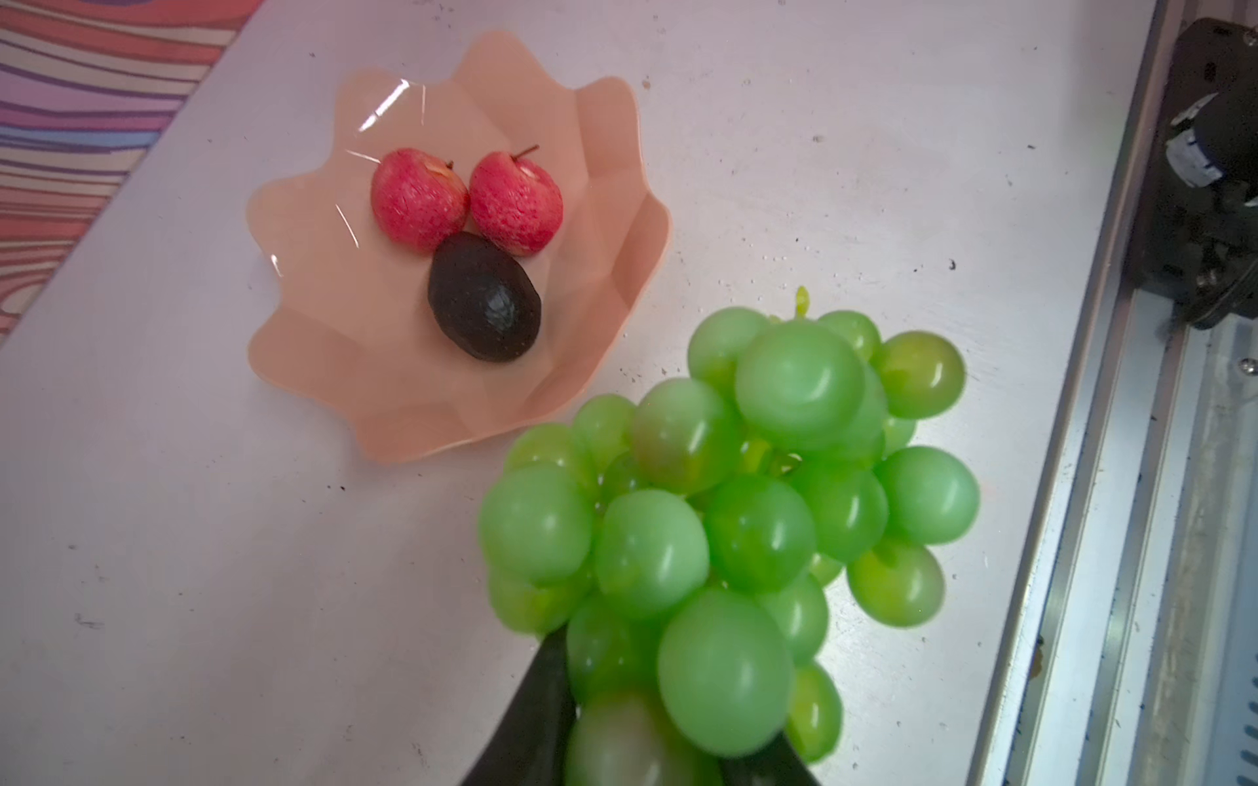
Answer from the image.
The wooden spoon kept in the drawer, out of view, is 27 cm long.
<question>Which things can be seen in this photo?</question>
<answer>Grapes, two apples, an avocado, a bowl, a gripper, metal rails</answer>
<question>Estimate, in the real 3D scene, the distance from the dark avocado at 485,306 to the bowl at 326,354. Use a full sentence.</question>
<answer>The straight-line distance between the dark avocado at 485,306 and the bowl at 326,354 is 0.11 meters.</answer>
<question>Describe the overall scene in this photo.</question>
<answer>A gripper holds a bunch of green grapes above a pale table. Beside it is a peach-coloured bowl with a scalloped rim, holding two small red apples and a dark avocado. Metal rails and a black device run along the right side, and a colourful wavy pattern fills the top-left corner.</answer>
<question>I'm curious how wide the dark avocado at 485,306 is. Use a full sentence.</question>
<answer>Side to side, the width of the dark avocado at 485,306 is about 0.08 meters.</answer>
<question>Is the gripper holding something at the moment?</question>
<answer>Yes, it is.</answer>
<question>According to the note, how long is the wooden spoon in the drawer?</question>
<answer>27 cm</answer>
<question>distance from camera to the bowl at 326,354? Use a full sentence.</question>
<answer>Judging by eye, the bowl at 326,354 is 0.26 meters from the camera.</answer>
